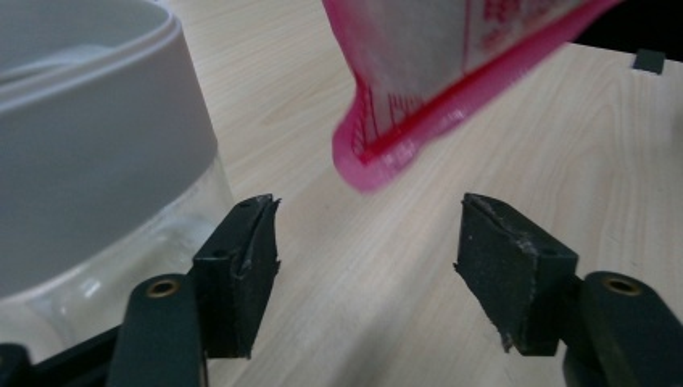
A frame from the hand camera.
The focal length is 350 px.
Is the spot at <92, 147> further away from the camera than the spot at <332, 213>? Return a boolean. false
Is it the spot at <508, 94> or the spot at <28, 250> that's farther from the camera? the spot at <508, 94>
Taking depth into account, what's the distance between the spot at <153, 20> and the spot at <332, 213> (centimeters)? 11.3 centimeters
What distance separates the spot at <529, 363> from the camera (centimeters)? 12.4 centimeters
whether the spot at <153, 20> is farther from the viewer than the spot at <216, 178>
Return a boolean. false
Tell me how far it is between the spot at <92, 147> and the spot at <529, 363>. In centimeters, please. 14.5 centimeters
